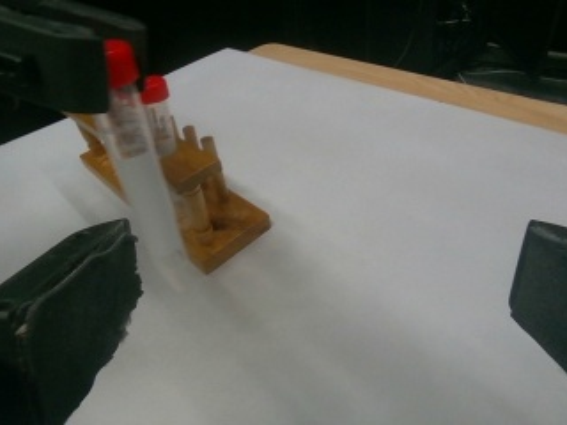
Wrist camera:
point (41, 139) z distance from camera: 0.494 m
camera range to point (498, 18): 1.787 m
point (562, 394) depth estimate: 0.196 m
point (434, 280) to point (442, 330) dist: 0.037 m
estimated depth of point (420, 330): 0.232 m
